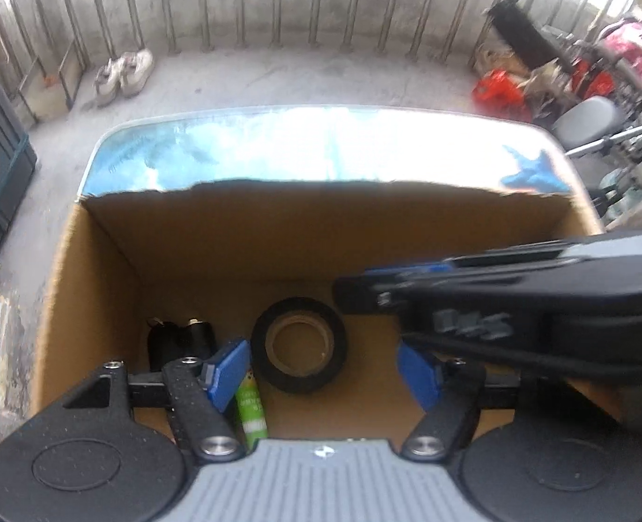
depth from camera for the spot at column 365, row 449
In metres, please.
It's 0.061 metres away.

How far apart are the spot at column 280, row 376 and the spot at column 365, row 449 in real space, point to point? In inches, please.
About 7.0 inches.

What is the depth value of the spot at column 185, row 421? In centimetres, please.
I'd say 6.9 centimetres.

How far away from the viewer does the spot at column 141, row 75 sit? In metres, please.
1.001 metres or so.

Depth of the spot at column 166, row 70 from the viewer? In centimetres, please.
Roughly 108.2 centimetres from the viewpoint.

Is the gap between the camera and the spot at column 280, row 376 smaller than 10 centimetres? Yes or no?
No

